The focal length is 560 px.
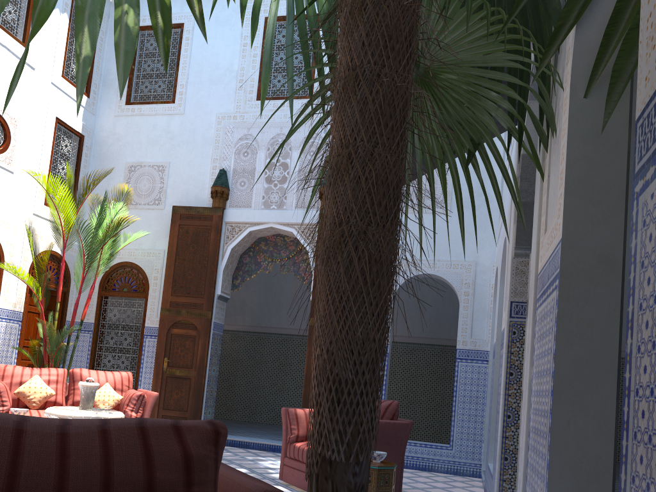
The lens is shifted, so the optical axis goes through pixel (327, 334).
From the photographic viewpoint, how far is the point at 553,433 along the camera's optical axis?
1.43 metres

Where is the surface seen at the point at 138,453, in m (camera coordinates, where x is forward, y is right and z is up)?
(0.92, -0.31, -0.19)

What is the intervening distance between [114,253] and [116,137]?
1805 mm

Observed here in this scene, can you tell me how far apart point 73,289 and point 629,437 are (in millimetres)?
6609

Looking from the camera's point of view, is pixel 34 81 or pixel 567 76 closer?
pixel 567 76

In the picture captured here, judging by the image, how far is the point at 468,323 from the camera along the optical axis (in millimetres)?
5391

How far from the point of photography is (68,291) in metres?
6.36

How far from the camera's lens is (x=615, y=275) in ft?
4.71

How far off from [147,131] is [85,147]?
2.44 ft

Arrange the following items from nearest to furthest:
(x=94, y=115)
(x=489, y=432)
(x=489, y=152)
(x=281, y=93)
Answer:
(x=489, y=432) < (x=489, y=152) < (x=94, y=115) < (x=281, y=93)

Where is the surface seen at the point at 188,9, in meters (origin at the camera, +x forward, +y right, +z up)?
(6.50, -1.61, 3.77)

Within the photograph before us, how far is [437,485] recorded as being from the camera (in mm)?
4626

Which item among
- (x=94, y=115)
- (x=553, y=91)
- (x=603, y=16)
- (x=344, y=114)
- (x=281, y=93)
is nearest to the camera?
(x=344, y=114)

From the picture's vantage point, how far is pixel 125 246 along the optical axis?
6363 mm

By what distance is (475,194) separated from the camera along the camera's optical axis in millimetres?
5513

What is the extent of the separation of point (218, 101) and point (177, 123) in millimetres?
537

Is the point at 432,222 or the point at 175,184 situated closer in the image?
the point at 432,222

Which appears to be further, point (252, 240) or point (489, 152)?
point (252, 240)

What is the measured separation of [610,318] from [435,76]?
3.38ft

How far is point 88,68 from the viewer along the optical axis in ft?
5.43

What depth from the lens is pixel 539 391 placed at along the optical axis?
1.71 meters

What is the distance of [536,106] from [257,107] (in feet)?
13.0

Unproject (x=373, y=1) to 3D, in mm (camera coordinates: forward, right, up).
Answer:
(1030, 84, 611)
